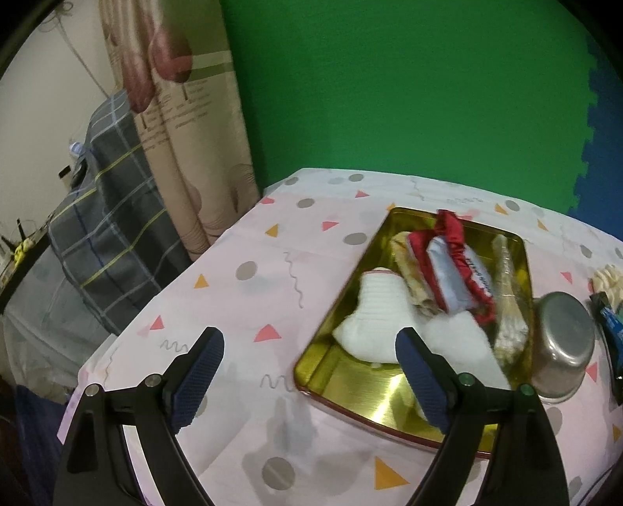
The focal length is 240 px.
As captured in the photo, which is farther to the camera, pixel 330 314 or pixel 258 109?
pixel 258 109

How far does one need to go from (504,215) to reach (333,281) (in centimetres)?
31.1

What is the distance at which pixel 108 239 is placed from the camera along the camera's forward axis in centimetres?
46.9

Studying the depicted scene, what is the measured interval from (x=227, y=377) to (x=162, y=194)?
1.276 feet

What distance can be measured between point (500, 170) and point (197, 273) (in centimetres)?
55.3

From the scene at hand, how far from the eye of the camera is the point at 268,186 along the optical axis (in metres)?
0.683

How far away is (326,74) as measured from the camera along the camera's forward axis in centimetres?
39.5

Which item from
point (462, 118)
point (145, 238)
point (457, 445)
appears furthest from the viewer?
point (145, 238)

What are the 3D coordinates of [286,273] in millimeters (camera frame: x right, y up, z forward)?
(-31, -26, 301)

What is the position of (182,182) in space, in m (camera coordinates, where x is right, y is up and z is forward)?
(-0.250, 0.140, 0.410)

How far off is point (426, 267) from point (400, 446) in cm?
15.1

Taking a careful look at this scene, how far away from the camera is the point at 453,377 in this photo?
6.7 cm

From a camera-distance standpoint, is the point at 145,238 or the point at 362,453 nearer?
the point at 362,453

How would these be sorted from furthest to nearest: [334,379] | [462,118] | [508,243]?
[462,118], [508,243], [334,379]

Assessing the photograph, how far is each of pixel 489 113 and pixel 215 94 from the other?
1.698ft

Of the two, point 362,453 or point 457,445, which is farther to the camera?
point 362,453

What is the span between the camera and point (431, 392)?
0.068 metres

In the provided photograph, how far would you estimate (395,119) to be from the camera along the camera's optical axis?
391 millimetres

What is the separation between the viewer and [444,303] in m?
0.156

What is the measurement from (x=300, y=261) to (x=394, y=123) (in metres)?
0.324

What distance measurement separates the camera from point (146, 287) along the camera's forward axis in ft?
1.873

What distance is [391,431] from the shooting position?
114 millimetres

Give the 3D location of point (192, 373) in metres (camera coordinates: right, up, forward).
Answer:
(-0.044, -0.044, 0.073)
